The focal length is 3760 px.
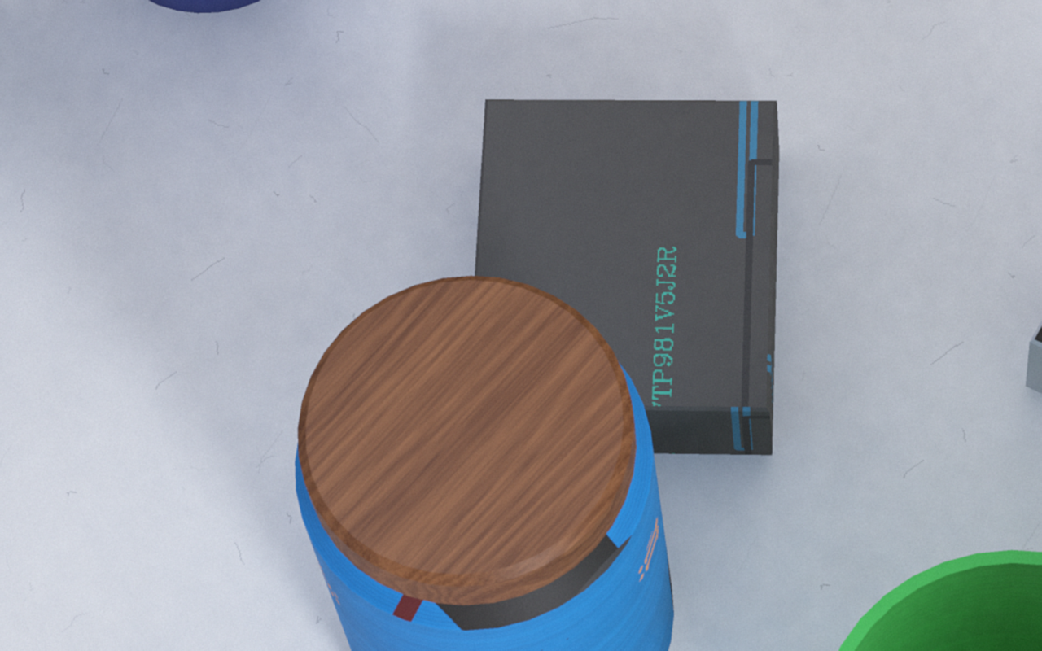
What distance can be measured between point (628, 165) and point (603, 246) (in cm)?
2.3

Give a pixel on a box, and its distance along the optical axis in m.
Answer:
(650, 246), 0.908 m

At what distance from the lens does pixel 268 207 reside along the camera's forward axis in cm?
95.3

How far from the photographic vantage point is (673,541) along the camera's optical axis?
2.973ft

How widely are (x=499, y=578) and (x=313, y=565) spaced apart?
0.142 metres

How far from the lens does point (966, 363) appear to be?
0.919m

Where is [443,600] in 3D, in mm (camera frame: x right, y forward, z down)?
(-16, 787, 58)

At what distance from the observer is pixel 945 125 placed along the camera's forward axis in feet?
3.106

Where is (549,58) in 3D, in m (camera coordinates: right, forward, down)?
(0.007, 0.965, -0.069)

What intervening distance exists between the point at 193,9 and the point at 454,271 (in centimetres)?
10.3

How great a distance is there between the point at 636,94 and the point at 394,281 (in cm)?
7.9

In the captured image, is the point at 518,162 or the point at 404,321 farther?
the point at 518,162

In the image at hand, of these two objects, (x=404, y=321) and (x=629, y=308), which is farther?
(x=629, y=308)

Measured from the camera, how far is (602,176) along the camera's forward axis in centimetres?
91.7

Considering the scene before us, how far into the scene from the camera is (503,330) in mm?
799

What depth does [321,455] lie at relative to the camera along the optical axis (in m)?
0.791

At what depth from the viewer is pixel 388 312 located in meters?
0.803
